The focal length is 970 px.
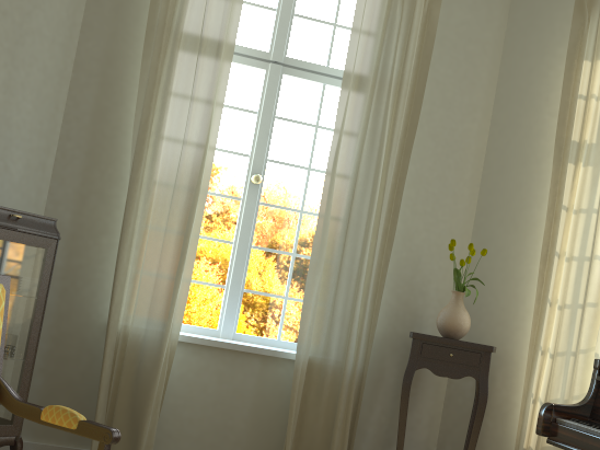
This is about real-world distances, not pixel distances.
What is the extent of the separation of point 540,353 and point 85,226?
283 cm

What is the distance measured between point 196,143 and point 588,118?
2393mm

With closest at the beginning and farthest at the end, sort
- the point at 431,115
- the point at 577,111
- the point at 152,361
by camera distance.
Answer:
the point at 152,361 → the point at 577,111 → the point at 431,115

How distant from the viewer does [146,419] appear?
18.2ft

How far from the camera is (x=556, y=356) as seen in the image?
576 cm

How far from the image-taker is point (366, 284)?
601cm

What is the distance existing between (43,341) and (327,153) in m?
2.19

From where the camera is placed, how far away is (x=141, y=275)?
226 inches

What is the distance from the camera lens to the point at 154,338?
18.4 ft

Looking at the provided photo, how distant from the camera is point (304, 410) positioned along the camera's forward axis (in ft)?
19.6

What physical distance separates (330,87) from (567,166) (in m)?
1.65

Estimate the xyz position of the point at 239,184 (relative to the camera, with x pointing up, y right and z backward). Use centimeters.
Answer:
(26, -40, -635)

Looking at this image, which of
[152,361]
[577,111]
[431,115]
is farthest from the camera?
[431,115]

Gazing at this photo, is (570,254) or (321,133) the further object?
(321,133)

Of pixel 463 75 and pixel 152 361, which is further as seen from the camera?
pixel 463 75

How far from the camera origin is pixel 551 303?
582 cm

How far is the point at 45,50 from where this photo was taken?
5633mm

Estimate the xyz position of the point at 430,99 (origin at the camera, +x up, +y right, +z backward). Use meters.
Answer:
(0.82, 0.86, -6.34)

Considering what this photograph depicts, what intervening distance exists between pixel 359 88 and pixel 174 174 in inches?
50.3

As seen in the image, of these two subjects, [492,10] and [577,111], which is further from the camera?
[492,10]

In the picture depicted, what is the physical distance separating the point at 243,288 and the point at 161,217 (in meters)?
0.86

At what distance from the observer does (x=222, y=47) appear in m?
5.80

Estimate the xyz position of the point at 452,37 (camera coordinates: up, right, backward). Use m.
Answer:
(1.23, 1.01, -6.40)
